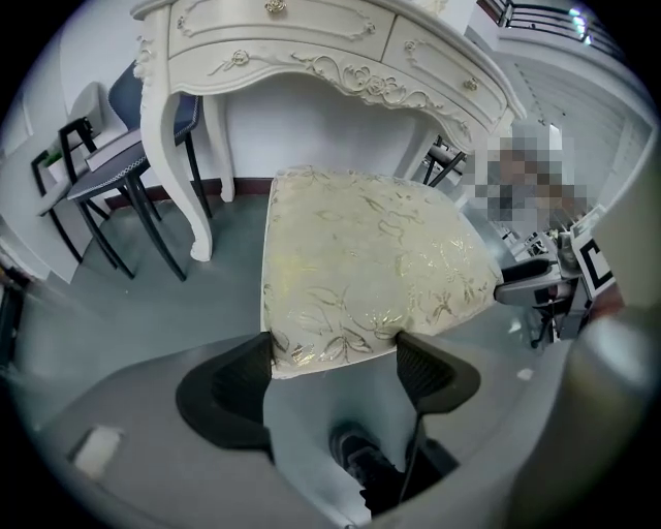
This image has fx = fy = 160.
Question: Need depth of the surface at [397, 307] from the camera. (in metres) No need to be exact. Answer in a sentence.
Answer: In this image, the depth of the surface at [397, 307] is roughly 0.10 m.

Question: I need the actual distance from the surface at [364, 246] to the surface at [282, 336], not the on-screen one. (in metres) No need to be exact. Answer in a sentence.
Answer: The vector from the surface at [364, 246] to the surface at [282, 336] has a length of 0.09 m.

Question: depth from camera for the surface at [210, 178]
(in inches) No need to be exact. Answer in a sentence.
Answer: Along the camera's viewing axis, the surface at [210, 178] is 25 in out.

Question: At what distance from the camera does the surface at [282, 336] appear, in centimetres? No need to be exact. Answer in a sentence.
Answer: The surface at [282, 336] lies at roughly 9 cm from the camera.

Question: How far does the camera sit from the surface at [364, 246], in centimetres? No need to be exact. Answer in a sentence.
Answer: The distance between the lens and the surface at [364, 246] is 12 cm.

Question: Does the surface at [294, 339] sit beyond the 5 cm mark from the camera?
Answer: yep

